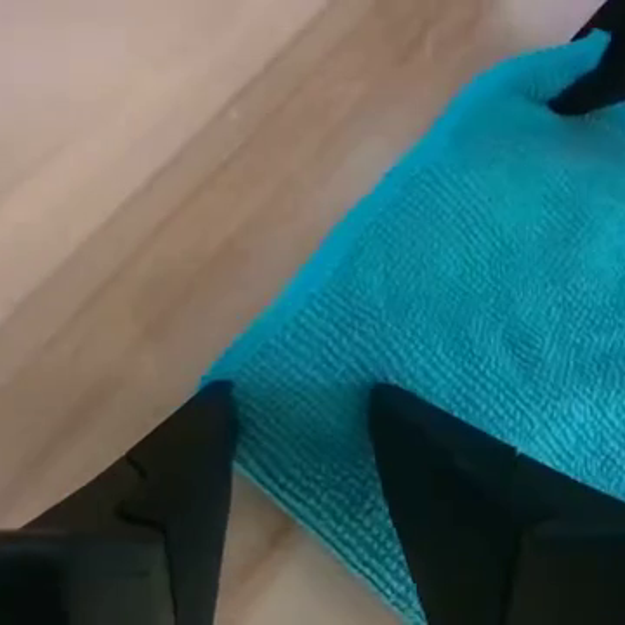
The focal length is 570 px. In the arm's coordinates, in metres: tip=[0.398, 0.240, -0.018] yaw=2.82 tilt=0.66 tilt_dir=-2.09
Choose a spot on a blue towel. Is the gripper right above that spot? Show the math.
Blue towel: pixel (563, 278)
Spot straight below the gripper: (316, 407)
Offset right in the image ≈ 0.052 m
Offset up in the image ≈ 0.027 m
Image right, in the arm's axes = (cos(yaw), sin(yaw)) = (cos(2.82), sin(2.82)) = (-0.949, 0.316)
Image up, in the arm's axes = (-sin(yaw), cos(yaw)) = (-0.316, -0.949)
Move = offset right × image right + offset up × image up = 0.052 × (-0.949, 0.316) + 0.027 × (-0.316, -0.949) = (-0.058, -0.009) m
Goal = tip + move = (0.398, 0.240) + (-0.058, -0.009) = (0.340, 0.231) m
Length of the move = √((-0.058)² + (-0.009)²) = 0.059 m
Lined up (within 0.02 m)? 0.059 ≥ 0.02, so no
